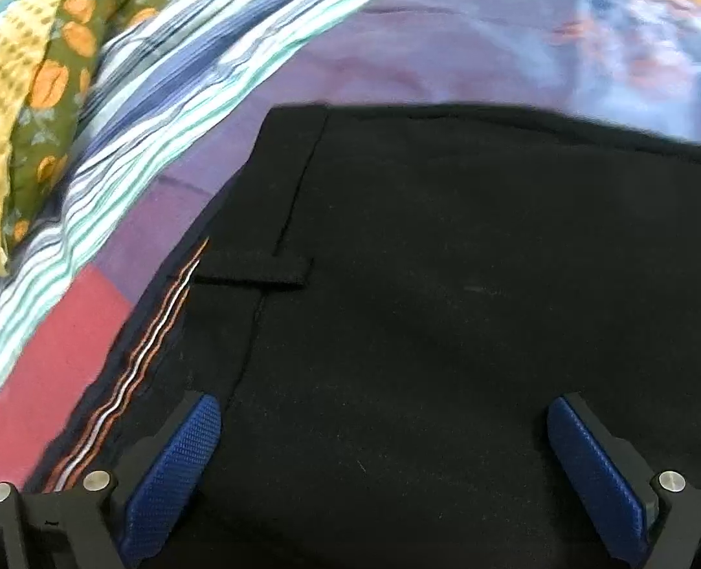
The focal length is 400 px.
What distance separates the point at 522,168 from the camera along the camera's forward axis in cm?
15.3

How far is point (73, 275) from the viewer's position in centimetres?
18.7

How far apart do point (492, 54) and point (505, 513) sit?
0.842 feet

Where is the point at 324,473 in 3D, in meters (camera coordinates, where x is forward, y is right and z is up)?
(0.099, -0.008, -0.051)

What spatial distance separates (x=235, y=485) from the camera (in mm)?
100

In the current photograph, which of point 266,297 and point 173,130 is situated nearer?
point 266,297

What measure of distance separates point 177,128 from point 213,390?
204 mm

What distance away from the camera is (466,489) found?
90mm

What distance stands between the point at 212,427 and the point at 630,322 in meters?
0.13

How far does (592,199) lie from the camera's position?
0.14m

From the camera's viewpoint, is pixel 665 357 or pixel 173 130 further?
pixel 173 130

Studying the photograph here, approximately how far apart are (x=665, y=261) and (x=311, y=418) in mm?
133

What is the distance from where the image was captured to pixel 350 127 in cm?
19.1

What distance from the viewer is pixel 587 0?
27.5 cm

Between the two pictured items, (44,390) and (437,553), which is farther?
(44,390)

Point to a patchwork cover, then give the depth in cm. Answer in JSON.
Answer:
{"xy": [374, 30], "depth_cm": 27.2}

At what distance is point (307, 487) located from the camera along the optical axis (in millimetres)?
97

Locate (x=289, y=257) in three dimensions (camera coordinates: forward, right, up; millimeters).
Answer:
(147, -23, 10)
